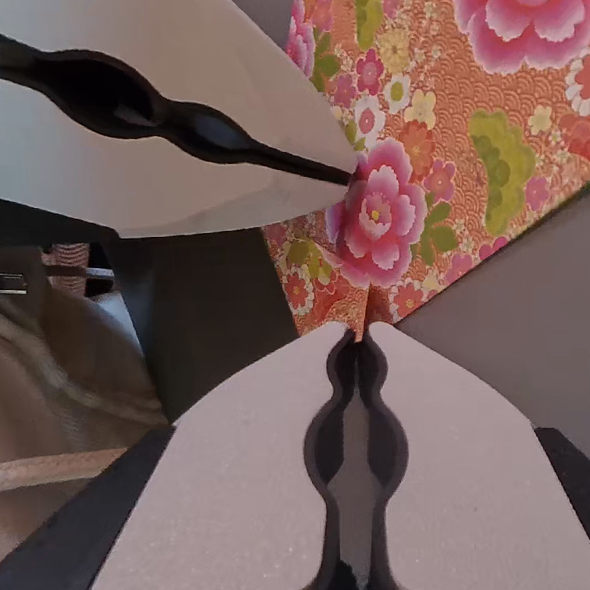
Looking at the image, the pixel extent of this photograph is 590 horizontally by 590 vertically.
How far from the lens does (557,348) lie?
0.106 m

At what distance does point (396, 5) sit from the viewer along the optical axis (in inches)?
5.54

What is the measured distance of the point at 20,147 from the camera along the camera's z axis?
151 mm

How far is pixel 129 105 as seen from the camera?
0.168 m

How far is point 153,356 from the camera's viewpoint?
26.7 centimetres

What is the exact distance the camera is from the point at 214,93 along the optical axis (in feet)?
0.462
